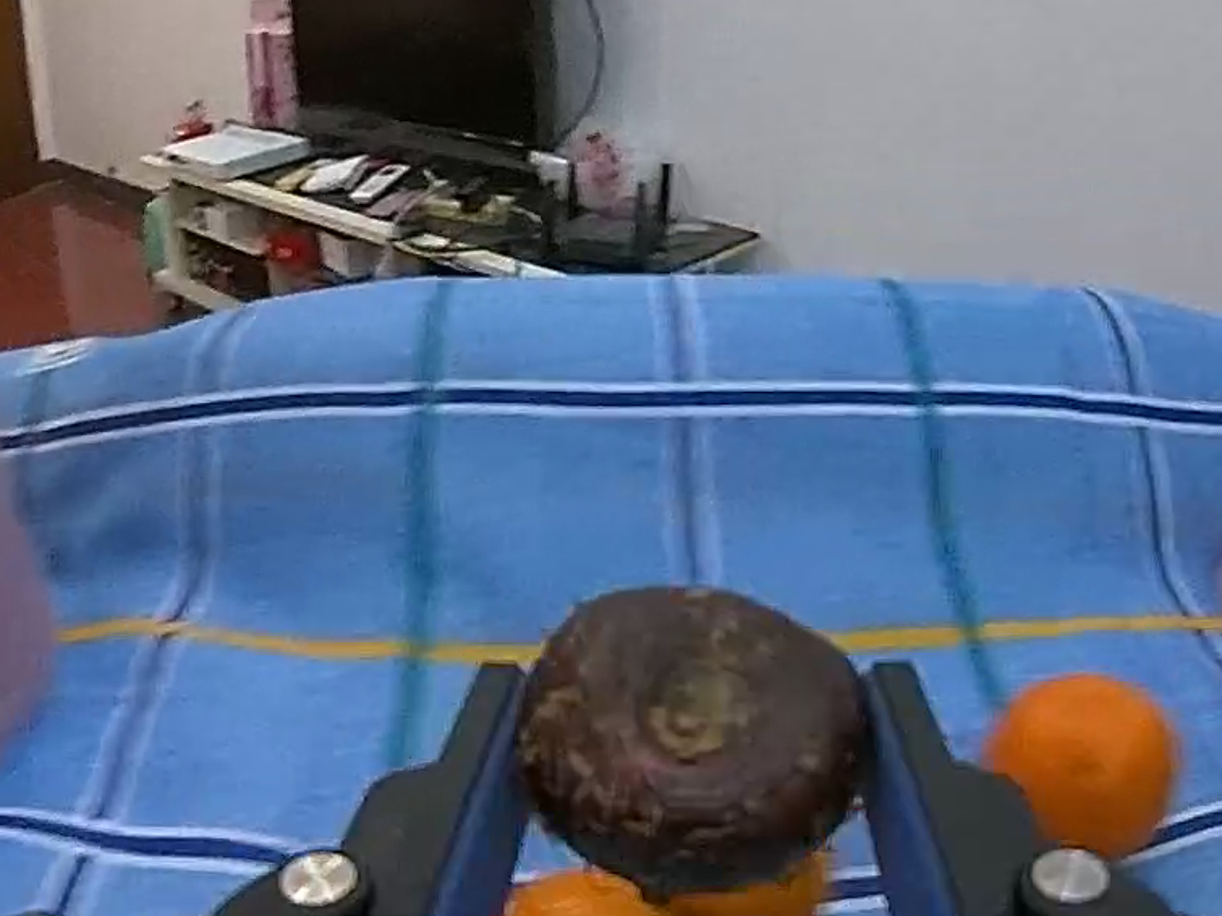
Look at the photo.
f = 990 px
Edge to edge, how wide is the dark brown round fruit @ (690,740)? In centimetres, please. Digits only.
3.8
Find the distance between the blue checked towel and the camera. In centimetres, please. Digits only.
28.4
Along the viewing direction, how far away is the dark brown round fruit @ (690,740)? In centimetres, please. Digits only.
9.9
